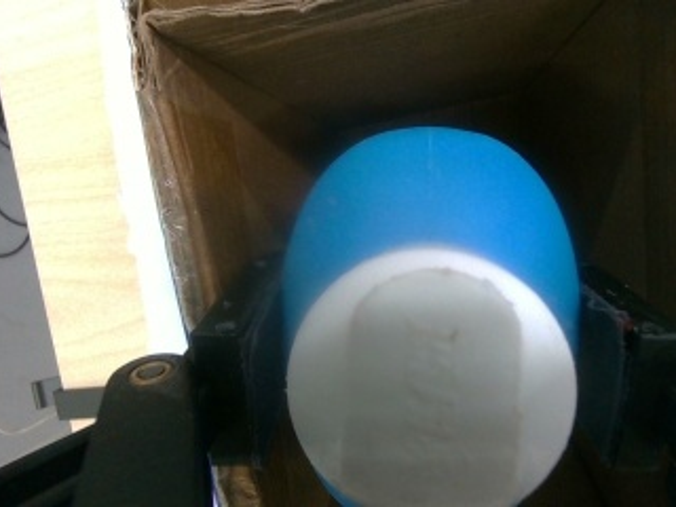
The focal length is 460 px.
Operator: is the camera less than 10 cm away from the blue cup at <429, 317>
Return a boolean.
Robot: true
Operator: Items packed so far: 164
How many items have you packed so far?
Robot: 164 items.
Operator: Which lies at the greater depth: the point at <94, 186> or the point at <461, 322>?
Robot: the point at <94, 186>
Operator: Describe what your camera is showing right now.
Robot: A rounded object in two colours, blue and white, sits between two black gripper fingers, over an open cardboard box. To the left of the box there is a light wooden surface, with a grey floor and some dark cables beyond it.
Operator: depth of the point at <3, 377>
Measure in centimeters.
Robot: ~123.1 cm
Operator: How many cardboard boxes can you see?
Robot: I can see one cardboard box.
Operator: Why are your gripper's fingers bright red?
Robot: They're not red; they're black.
